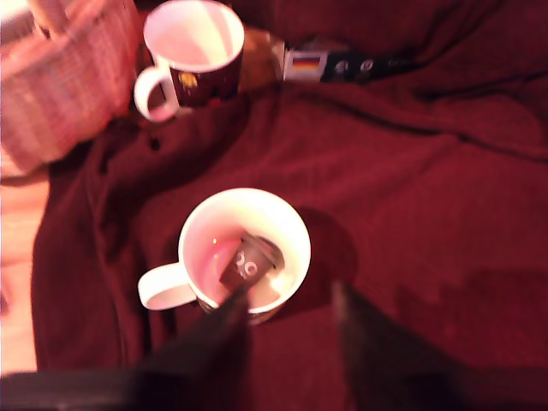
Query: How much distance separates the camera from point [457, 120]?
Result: 39.6 cm.
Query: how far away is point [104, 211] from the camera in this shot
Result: 29.7 cm.
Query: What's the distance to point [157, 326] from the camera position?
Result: 28.5 cm.
